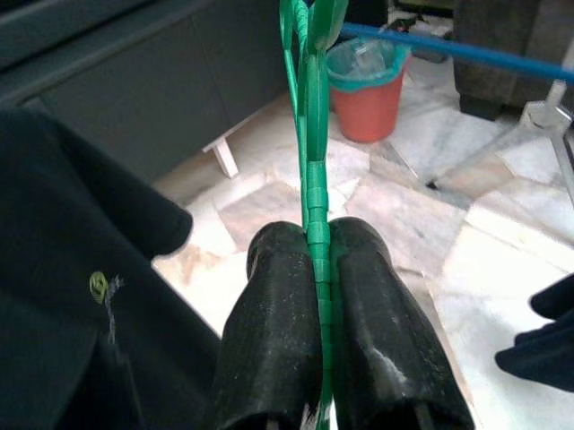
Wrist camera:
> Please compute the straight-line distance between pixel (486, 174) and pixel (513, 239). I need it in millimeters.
Close to 232 millimeters.
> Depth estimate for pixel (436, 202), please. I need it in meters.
I'd estimate 1.009 meters.
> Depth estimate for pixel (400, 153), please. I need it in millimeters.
Around 1161 millimeters.
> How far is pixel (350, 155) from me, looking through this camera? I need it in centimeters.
Close to 119.5 centimeters.
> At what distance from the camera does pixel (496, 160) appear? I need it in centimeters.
Close to 107.2 centimeters.
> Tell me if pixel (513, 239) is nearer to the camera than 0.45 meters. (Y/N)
N.
